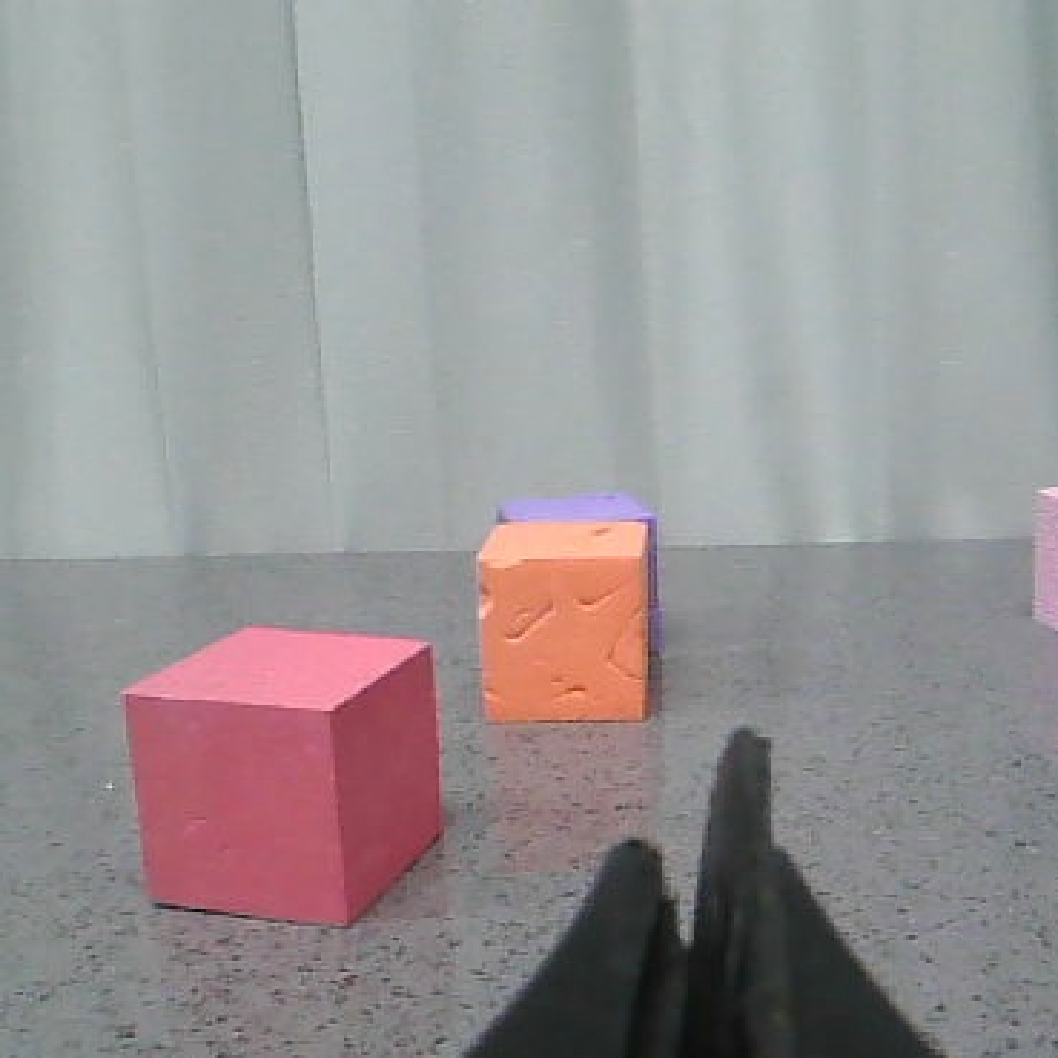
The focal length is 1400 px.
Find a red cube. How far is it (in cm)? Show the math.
Position in the image: (288, 781)
Endpoints: (136, 777), (437, 777)
Apparent size = 437 − 136 = 301 px
True size ≈ 8.0 cm
Depth = focal length × true size ÷ apparent size = 1400 × 8.0 ÷ 301 = 37.2 cm
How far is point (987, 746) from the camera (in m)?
0.482
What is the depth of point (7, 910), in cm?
38.4
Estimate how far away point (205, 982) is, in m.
0.344
